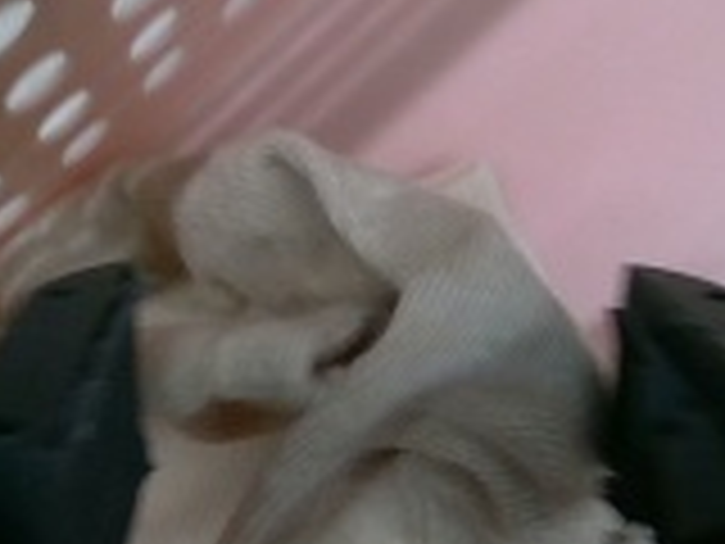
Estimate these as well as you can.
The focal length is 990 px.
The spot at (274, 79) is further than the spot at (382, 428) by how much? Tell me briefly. 6.3 cm more distance.
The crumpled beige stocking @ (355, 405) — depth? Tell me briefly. It's roughly 9.4 cm from the lens.
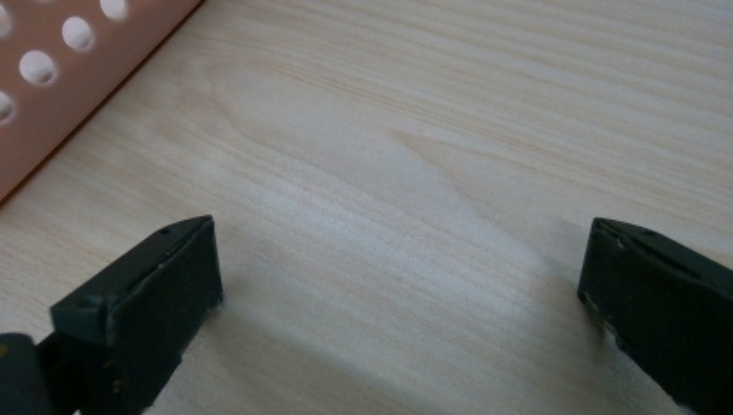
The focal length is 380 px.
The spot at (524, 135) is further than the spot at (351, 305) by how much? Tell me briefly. 2.5 cm more distance.
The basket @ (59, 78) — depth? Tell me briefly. It's roughly 11.2 cm from the lens.
